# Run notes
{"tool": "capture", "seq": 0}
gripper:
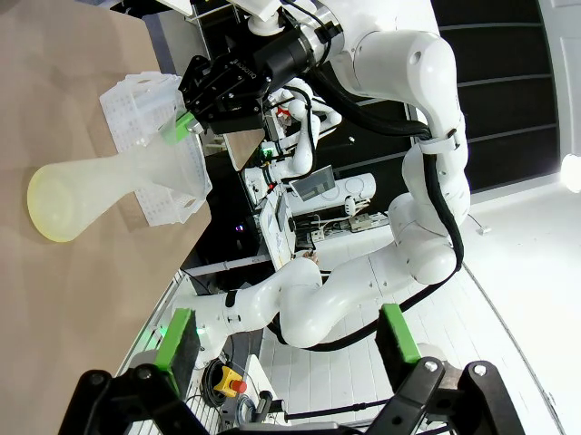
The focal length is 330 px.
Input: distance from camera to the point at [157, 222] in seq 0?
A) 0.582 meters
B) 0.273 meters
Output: A) 0.582 meters
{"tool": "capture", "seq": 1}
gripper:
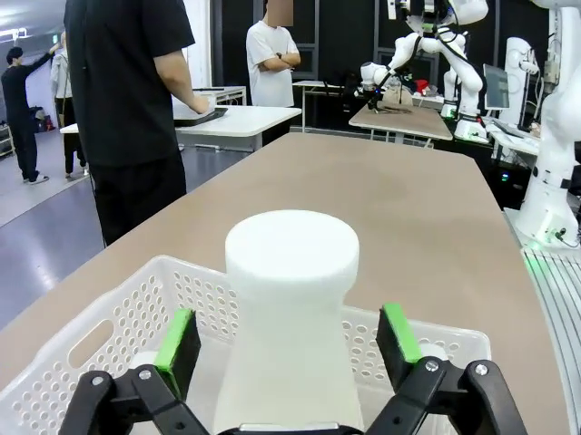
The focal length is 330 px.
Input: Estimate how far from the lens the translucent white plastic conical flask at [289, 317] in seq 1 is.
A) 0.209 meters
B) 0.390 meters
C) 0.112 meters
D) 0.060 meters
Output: C) 0.112 meters
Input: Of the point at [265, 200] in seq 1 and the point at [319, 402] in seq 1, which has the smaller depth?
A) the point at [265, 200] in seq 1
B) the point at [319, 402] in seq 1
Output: B) the point at [319, 402] in seq 1
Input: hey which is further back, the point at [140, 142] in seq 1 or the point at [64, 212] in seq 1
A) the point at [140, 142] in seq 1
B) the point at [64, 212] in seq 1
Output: B) the point at [64, 212] in seq 1
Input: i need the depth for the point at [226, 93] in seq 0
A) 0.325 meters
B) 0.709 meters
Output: A) 0.325 meters
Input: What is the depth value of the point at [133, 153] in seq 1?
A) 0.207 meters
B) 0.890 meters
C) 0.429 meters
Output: B) 0.890 meters
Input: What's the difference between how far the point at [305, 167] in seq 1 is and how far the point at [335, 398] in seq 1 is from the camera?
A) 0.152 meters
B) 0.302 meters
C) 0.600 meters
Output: C) 0.600 meters
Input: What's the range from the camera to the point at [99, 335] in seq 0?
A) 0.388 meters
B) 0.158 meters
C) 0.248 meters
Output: A) 0.388 meters
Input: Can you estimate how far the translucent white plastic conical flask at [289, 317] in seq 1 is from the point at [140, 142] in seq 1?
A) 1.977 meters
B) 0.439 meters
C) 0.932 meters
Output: C) 0.932 meters
